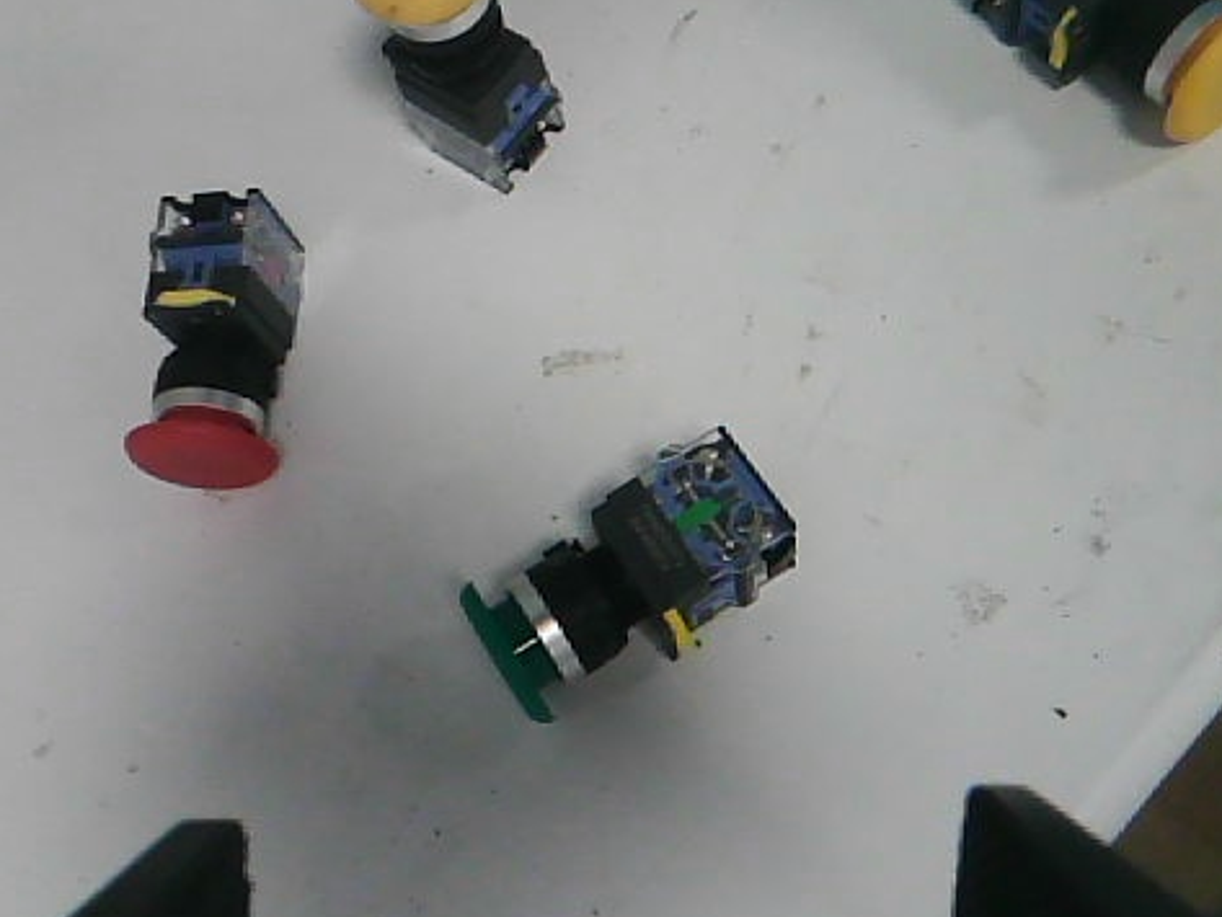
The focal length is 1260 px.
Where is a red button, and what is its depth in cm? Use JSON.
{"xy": [197, 445], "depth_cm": 32.6}
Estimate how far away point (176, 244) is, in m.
0.343
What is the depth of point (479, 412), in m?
0.349
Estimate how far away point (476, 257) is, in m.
0.368
